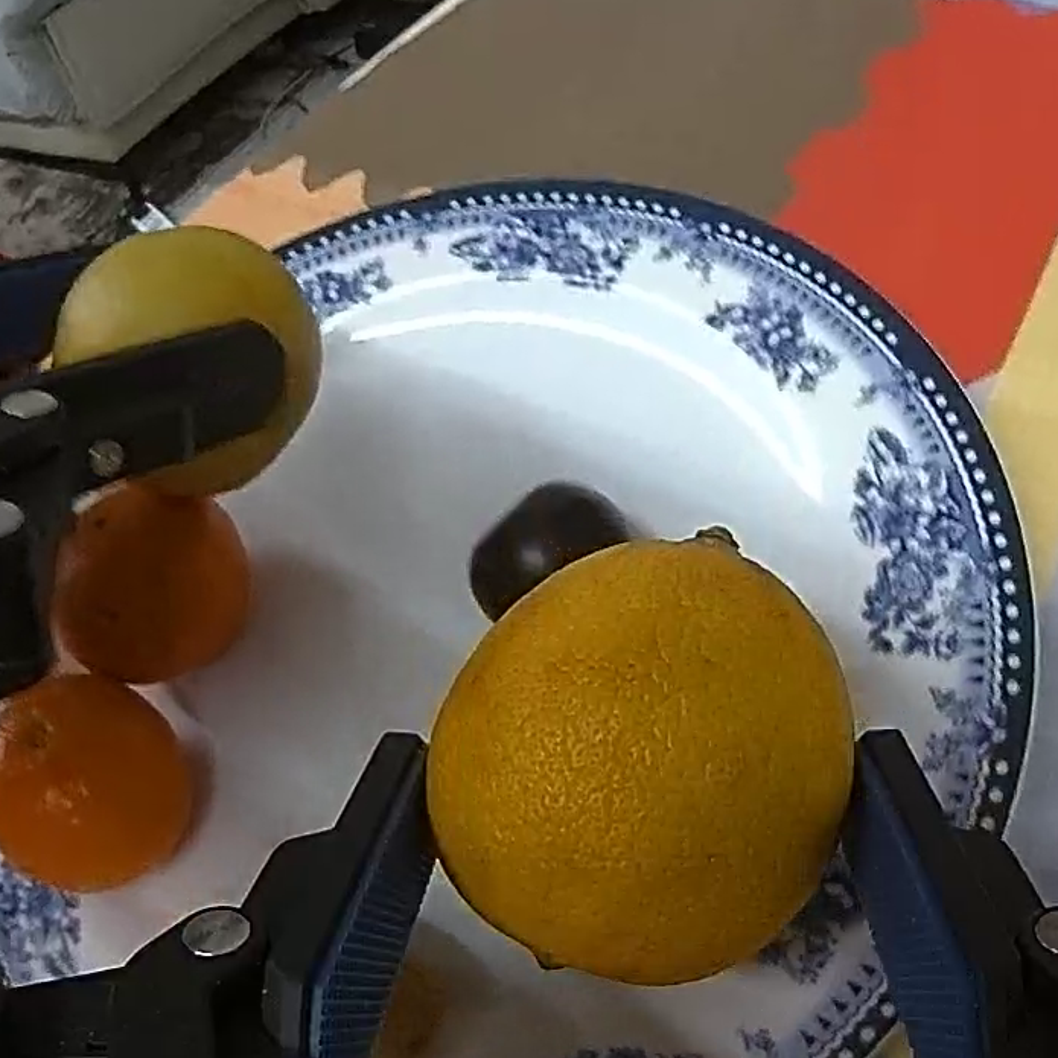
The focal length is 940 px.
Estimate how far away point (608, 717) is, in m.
0.096
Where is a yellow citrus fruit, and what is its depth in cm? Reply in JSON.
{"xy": [638, 786], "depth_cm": 9.4}
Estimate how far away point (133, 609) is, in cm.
14.8
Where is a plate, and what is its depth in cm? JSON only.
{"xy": [664, 353], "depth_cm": 19.5}
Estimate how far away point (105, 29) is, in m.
1.330
